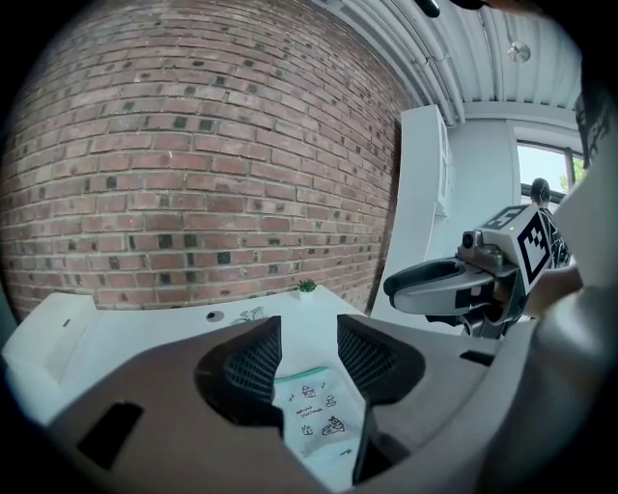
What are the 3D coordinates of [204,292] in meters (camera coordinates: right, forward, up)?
(-0.368, 0.427, -0.162)

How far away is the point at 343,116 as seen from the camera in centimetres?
56.5

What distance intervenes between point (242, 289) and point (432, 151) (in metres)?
1.249

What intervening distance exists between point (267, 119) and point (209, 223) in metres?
0.408

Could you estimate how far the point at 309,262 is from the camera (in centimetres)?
65.6

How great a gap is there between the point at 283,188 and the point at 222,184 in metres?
0.208

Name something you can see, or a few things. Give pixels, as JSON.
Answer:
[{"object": "pouch", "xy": [318, 414]}]

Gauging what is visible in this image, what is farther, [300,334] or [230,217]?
[230,217]

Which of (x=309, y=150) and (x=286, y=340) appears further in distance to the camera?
(x=309, y=150)

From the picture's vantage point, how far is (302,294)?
54.7 centimetres

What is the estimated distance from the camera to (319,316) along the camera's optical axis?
476 mm

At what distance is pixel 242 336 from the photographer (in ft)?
0.209

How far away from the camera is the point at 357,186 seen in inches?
28.46

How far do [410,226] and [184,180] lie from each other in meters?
1.103

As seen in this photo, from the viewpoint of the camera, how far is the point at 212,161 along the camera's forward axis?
1.168 ft

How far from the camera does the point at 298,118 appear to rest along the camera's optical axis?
46.0 centimetres

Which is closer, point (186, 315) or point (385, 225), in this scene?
point (186, 315)

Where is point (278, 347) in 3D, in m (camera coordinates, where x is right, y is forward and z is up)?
(-0.023, 0.090, -0.072)
